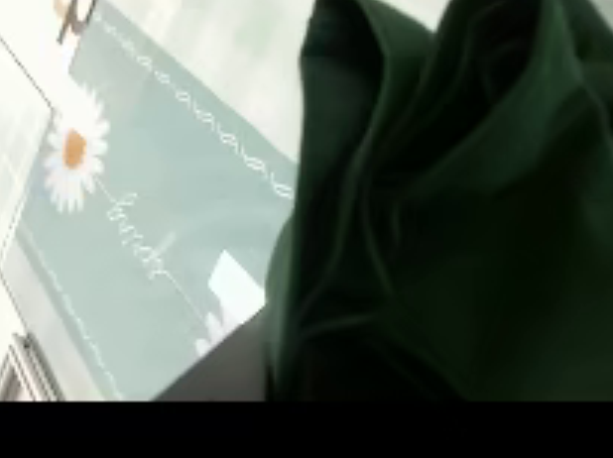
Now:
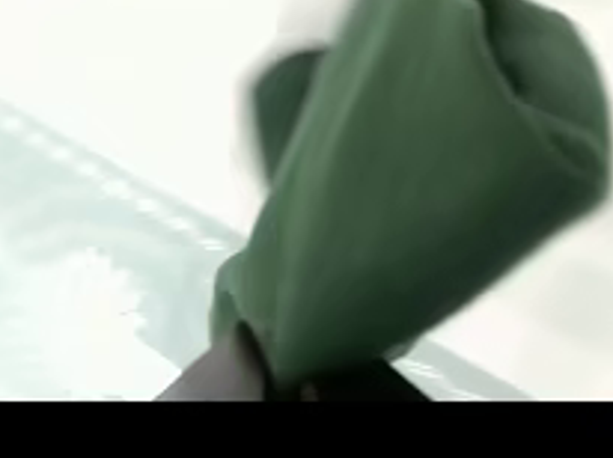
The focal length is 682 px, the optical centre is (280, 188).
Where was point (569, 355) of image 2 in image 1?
out of view
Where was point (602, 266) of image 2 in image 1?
out of view
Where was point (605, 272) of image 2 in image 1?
out of view
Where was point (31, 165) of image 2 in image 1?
[221, 162]
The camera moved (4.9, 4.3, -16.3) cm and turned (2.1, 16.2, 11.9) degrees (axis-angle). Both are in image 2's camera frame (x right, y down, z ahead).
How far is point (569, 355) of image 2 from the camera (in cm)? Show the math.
In image 1: out of view, so can't triangulate
Estimated depth: about 38.2 cm
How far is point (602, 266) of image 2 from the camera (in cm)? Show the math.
In image 1: out of view, so can't triangulate
Estimated depth: about 37.0 cm
